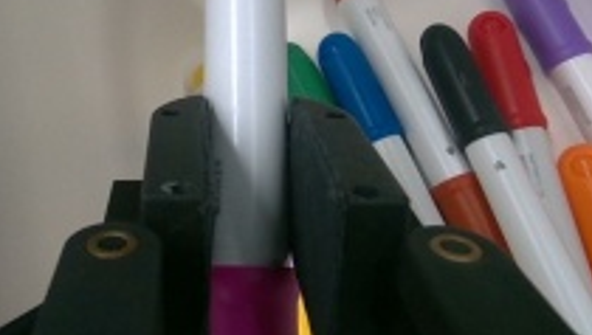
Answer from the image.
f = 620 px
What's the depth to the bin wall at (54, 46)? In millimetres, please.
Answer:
145 millimetres
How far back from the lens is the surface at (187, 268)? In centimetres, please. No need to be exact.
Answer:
8 centimetres
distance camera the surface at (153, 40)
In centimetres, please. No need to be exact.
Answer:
21 centimetres
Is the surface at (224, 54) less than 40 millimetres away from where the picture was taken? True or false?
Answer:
False
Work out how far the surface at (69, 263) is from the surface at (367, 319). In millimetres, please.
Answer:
38 millimetres
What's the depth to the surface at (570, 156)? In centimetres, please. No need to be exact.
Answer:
22 centimetres
